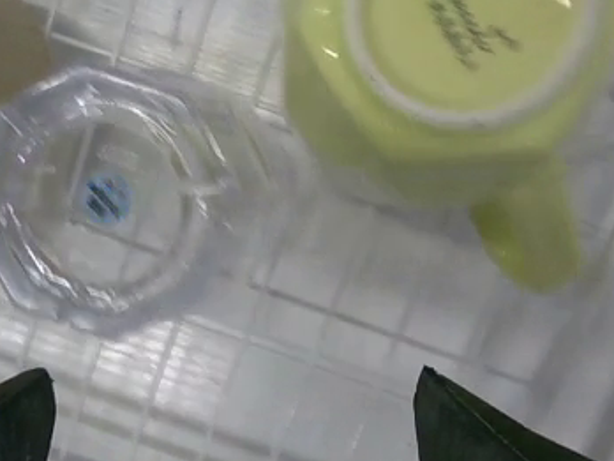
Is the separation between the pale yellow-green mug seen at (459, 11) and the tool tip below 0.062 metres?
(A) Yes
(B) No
(B)
